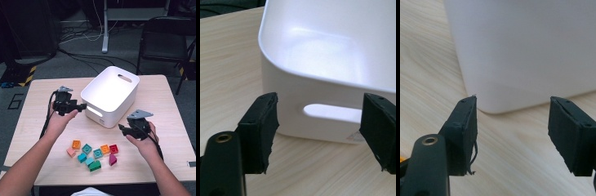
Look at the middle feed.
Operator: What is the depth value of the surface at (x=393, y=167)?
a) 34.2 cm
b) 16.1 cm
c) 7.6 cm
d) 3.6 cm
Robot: c)
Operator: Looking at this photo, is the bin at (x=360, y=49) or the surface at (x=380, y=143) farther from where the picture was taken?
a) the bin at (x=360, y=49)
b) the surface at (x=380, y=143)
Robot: a)
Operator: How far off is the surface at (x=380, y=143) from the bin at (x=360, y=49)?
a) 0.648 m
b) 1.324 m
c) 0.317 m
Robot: c)
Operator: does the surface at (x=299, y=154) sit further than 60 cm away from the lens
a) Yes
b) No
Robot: b)
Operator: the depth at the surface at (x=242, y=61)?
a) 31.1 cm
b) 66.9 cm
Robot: a)
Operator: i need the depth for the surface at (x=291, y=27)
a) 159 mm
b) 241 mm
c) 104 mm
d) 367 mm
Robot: d)
